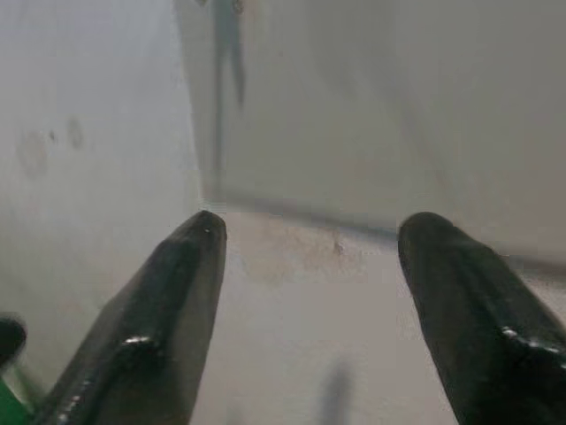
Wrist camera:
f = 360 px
Operator: The spot at pixel (290, 23) and the spot at pixel (322, 402): which is further from the camera?
Robot: the spot at pixel (322, 402)
Operator: What's the spatial distance between the spot at pixel (488, 209) and the spot at pixel (445, 358)? (in mm)
Robot: roughly 75 millimetres
Operator: I'd like the distance from the camera to the spot at pixel (445, 358). (in mm)
Robot: roughly 74 millimetres
Operator: I'd like the distance from the camera to the spot at pixel (65, 227). (in mm)
Robot: roughly 398 millimetres
